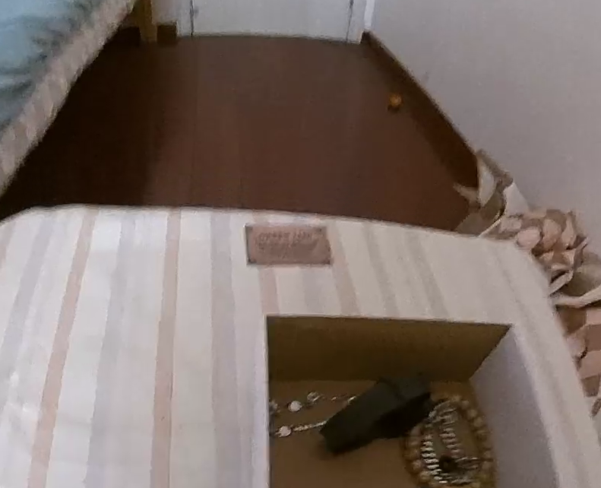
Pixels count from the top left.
The spot at (154, 125) or the box located at (511, 408), which one's closer?
=> the box located at (511, 408)
Between the spot at (512, 392) and the box located at (511, 408), how far is it?
=> around 1.1cm
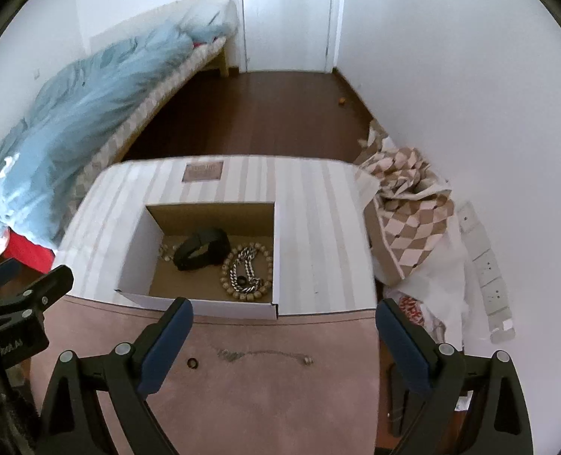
The pink cloth located at (267, 410) or the spot at (117, 162), which one's closer?
=> the pink cloth located at (267, 410)
Between the spot at (356, 274) and the spot at (408, 166), how far is it?
=> around 55.5cm
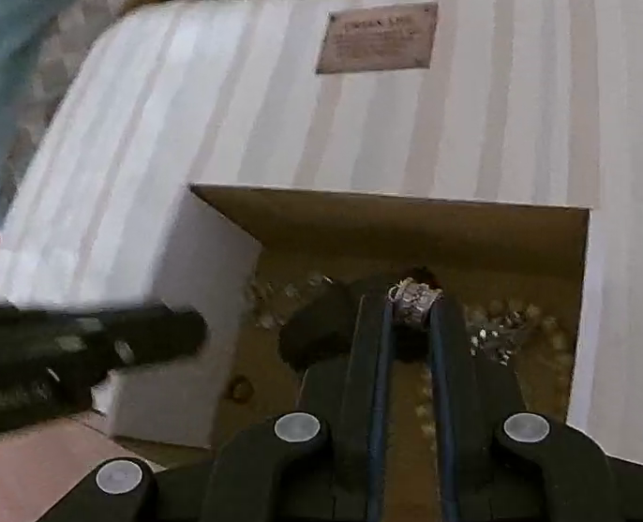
The brown label located at (378, 39) or the spot at (494, 404), which one's closer?
=> the spot at (494, 404)
Between the brown label located at (378, 39) and the spot at (316, 156), how far is it?
=> around 8.4cm
